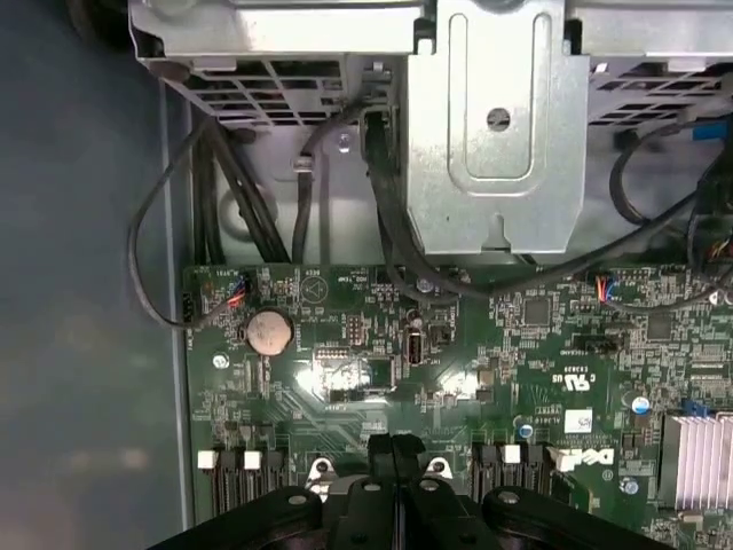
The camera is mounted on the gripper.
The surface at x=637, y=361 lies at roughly 212 mm from the camera.
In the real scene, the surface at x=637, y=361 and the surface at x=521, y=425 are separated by 62 mm, point to point.
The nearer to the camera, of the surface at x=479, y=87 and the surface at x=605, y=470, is the surface at x=479, y=87.
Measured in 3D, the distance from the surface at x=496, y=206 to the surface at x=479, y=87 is 32 mm.
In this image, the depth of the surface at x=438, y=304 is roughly 209 mm.
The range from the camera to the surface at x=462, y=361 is 212 mm.
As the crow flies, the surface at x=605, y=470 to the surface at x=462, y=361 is 90 mm.
